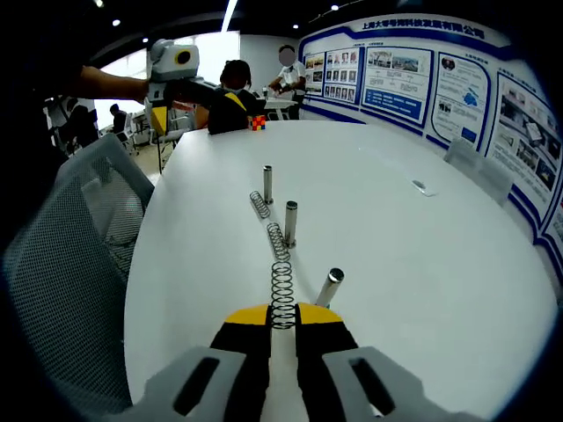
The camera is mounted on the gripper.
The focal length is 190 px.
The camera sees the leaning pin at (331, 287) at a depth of 12.5 centimeters.
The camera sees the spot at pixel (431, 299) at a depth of 15.3 centimeters.
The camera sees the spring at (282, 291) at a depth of 17.1 centimeters.
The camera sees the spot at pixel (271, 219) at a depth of 25.4 centimeters.
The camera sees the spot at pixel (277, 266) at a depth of 19.4 centimeters.
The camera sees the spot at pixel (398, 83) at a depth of 158.7 centimeters.
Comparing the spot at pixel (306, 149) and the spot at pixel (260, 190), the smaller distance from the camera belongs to the spot at pixel (260, 190).
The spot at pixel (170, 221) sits 24.1 centimeters from the camera.
